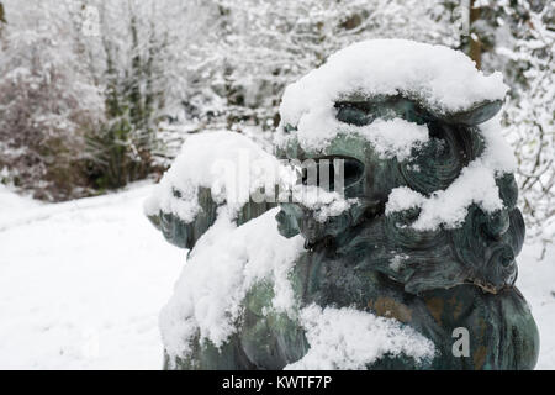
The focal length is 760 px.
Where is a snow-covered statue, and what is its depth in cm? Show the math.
Position in the image: (353, 226)
Opposite edges: (160, 315), (512, 163)
Apparent size = sqrt((512 - 160)^2 + (315 - 163)^2) = 383 px
Actual size ≈ 85.0 cm
Distance = focal length * actual size / apparent size = 760 * 85.0 / 383 = 168.7 cm
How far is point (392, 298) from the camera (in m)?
1.70
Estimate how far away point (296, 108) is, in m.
1.75
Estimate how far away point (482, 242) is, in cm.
165.0
